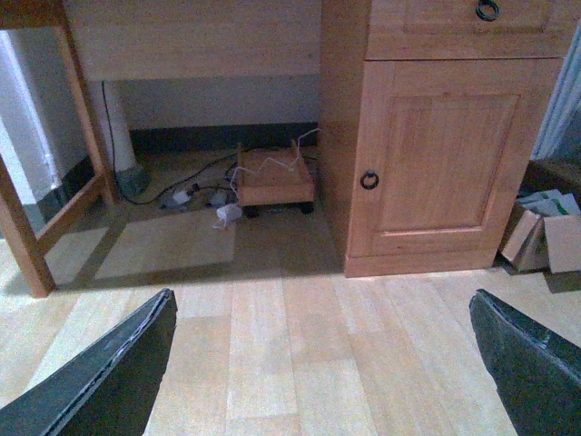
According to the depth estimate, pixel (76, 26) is 1.10 m from the camera.
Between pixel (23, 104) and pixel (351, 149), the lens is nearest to pixel (351, 149).
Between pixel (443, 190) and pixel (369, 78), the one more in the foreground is pixel (369, 78).
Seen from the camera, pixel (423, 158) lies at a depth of 0.83 m.
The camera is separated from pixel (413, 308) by 0.85 m.
